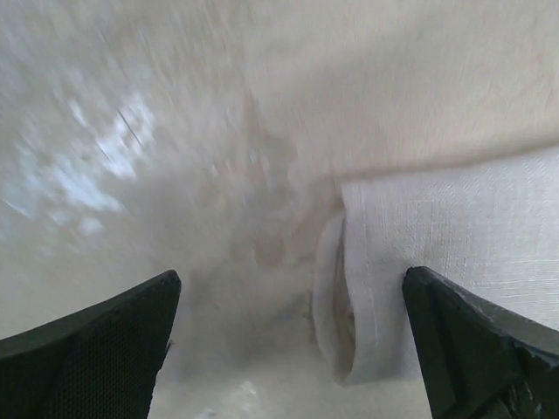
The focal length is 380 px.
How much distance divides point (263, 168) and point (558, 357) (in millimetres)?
125

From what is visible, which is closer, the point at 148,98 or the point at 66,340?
the point at 66,340

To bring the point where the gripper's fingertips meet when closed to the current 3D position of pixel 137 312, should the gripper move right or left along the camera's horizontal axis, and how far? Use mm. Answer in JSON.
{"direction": "left", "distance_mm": 50}

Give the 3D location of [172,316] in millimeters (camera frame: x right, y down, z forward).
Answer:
(-40, 40, 144)

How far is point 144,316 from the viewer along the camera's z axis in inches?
4.77

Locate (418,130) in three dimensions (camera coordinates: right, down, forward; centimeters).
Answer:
(6.4, -3.6, 16.7)

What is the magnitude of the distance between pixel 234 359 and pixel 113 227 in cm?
7.6

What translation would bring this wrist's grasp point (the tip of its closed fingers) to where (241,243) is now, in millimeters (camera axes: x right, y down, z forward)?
(-23, -11, 17)

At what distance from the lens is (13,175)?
16.1cm

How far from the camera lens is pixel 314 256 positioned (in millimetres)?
167

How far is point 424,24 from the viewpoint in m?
0.166

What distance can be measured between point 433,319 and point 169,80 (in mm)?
141

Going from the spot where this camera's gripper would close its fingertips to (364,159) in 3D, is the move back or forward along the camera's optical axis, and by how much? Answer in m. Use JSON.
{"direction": "forward", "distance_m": 0.019}

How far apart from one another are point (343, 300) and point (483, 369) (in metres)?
0.076

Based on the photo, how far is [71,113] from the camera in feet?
0.528

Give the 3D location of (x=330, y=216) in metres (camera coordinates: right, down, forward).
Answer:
(0.023, 0.003, 0.167)

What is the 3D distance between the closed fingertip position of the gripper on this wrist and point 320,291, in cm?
2.5

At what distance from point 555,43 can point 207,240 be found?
19.0cm

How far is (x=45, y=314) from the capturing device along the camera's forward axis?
163mm

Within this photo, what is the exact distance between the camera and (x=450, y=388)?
11.2 cm

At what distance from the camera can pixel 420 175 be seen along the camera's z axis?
0.493ft

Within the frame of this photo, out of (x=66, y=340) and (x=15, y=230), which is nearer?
(x=66, y=340)

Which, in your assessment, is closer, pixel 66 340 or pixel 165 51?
pixel 66 340

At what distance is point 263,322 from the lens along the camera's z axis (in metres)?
0.167

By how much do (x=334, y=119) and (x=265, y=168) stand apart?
0.123 feet
